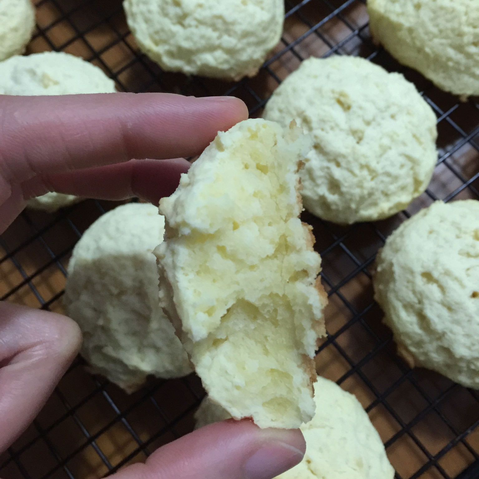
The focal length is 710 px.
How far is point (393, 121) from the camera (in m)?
0.264
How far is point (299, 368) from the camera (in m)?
0.190
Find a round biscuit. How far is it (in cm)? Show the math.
Location: (358, 137)
Opposite edges: (309, 58), (401, 209)
Apparent size = sqrt((401 - 309)**2 + (209 - 58)**2) = 177 px
Real size ~ 6.6 cm
Depth = focal length * real size / apparent size = 710 * 6.6 / 177 = 26.5 cm
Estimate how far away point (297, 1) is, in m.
0.311
